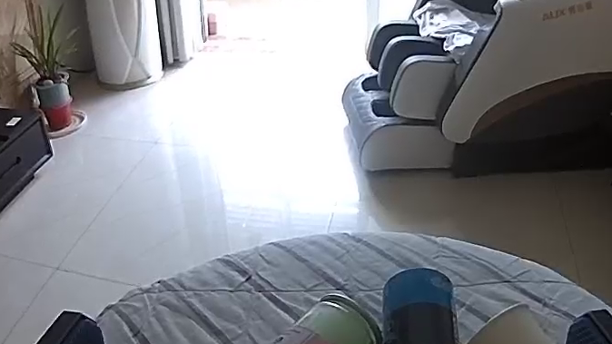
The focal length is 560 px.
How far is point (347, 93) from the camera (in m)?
2.294
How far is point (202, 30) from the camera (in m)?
3.196
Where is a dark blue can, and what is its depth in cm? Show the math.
Pixel: (421, 337)
Endpoints: (383, 340), (456, 336)
Apparent size = √((456 − 383)² + (340 − 336)²) = 73 px
Actual size ≈ 5.9 cm
Depth = focal length × actual size / apparent size = 560 × 5.9 / 73 = 45.3 cm
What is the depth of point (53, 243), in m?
1.663
